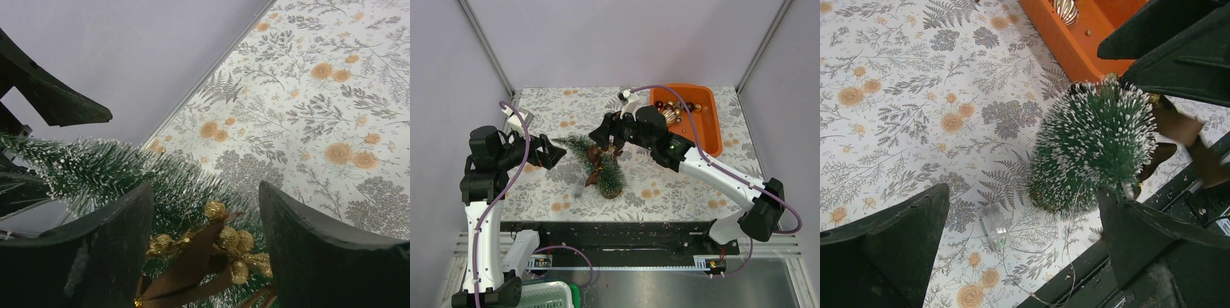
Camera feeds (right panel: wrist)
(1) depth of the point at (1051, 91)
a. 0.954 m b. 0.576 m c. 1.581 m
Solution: b.
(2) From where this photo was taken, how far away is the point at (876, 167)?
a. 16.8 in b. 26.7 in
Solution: a.
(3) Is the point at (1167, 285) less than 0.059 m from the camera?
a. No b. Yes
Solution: a.
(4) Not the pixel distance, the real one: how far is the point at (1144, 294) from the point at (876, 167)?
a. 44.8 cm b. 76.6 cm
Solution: a.
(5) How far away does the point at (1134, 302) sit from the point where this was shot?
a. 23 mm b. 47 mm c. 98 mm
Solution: c.
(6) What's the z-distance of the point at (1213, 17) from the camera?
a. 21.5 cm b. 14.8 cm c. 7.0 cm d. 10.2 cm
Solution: b.
